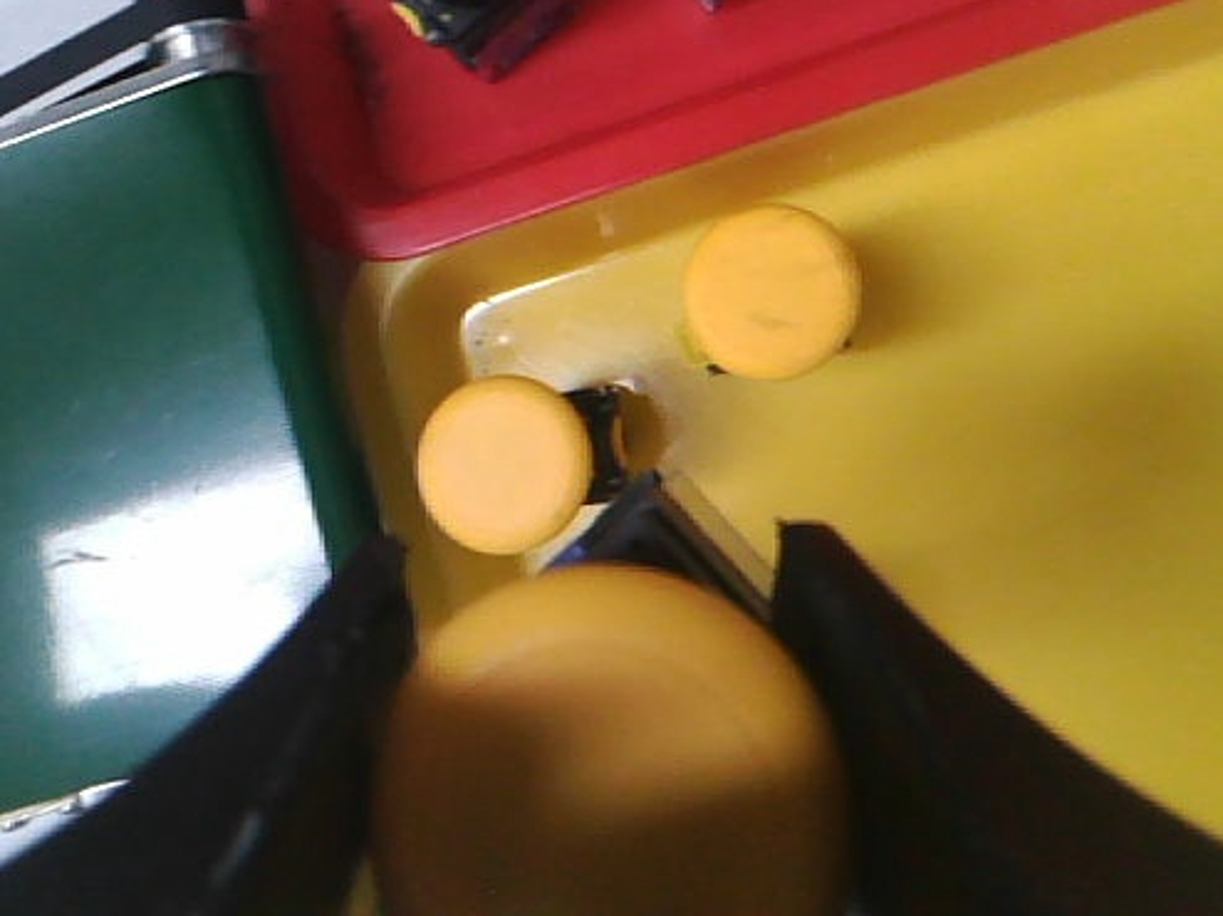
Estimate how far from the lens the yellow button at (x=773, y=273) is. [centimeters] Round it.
26 cm
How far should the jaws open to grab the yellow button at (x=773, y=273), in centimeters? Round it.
4 cm
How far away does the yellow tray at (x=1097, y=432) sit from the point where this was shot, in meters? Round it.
0.31 m
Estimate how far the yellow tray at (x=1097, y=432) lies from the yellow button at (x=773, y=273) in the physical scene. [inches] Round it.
5 in
